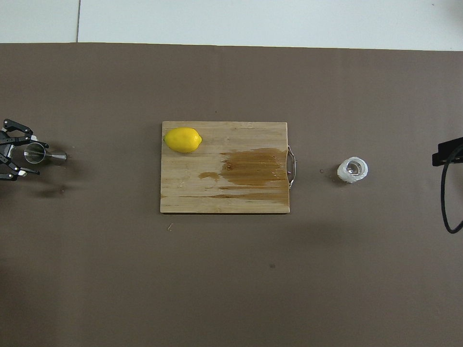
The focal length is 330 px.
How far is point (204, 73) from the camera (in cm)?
92.3
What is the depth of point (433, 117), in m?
0.903
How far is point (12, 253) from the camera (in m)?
0.843
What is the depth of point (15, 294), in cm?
82.2
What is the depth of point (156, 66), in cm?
92.4
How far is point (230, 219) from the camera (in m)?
0.863
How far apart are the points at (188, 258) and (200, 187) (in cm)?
18.5
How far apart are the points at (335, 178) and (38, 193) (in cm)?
78.2
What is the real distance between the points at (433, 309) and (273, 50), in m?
0.800
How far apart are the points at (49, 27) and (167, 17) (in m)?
0.335
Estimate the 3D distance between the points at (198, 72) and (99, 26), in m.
0.312
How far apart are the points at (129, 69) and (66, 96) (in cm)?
18.5
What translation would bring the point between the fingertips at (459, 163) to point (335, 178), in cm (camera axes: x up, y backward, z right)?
-3.0, -31.6, -9.6
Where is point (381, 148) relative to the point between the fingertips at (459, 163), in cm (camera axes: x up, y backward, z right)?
5.0, -32.8, 3.1
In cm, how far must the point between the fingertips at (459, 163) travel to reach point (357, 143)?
33.6
